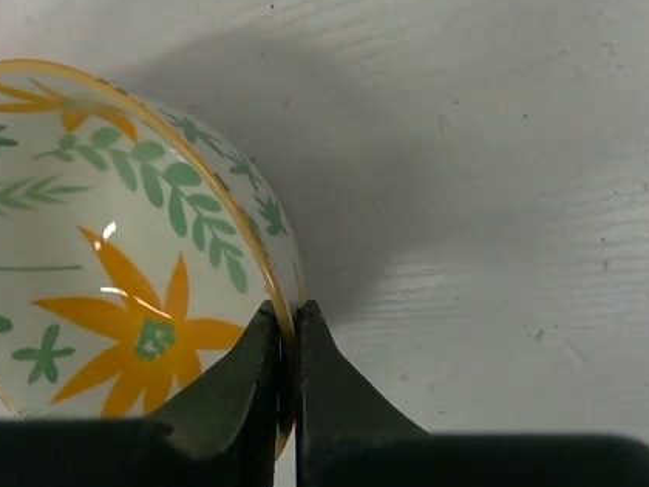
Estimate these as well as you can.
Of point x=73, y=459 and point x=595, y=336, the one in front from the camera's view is point x=73, y=459.
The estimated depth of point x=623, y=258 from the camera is 157 millimetres.
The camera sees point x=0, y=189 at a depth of 173 millimetres.
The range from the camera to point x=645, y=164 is 148 millimetres.
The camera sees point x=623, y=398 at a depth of 170 millimetres.
